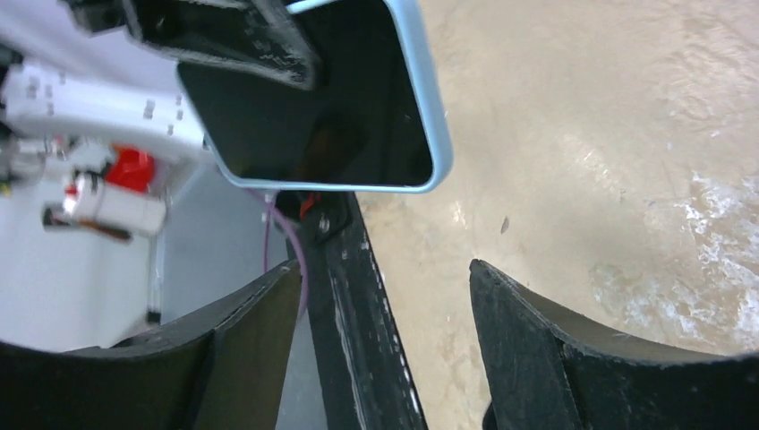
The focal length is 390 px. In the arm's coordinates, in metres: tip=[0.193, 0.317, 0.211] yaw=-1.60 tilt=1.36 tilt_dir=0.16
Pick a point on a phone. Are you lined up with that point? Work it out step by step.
Phone: at (352, 134)
Spot straight below the gripper: (558, 350)
Gap right in the picture ~ 0.006 m (measured in the arm's xy plane; from this camera angle, the point appears left of the landing spot)
Gap up in the picture ~ 0.054 m
Picture right, in the arm's axes = (cos(yaw), sin(yaw)) = (cos(-1.60), sin(-1.60)) = (-0.029, -1.000)
Picture up, in the arm's axes = (-sin(yaw), cos(yaw)) = (1.000, -0.029)
Move = gap right * picture right + gap up * picture up = 0.006 * (-0.029, -1.000) + 0.054 * (1.000, -0.029) = (0.054, -0.008) m
Goal = tip + move = (0.193, 0.317) + (0.054, -0.008) = (0.247, 0.309) m
Length of the move = sqrt(0.054**2 + (-0.008)**2) = 0.055 m
Lined up (within 0.02 m)? 0.055 >= 0.02, so no
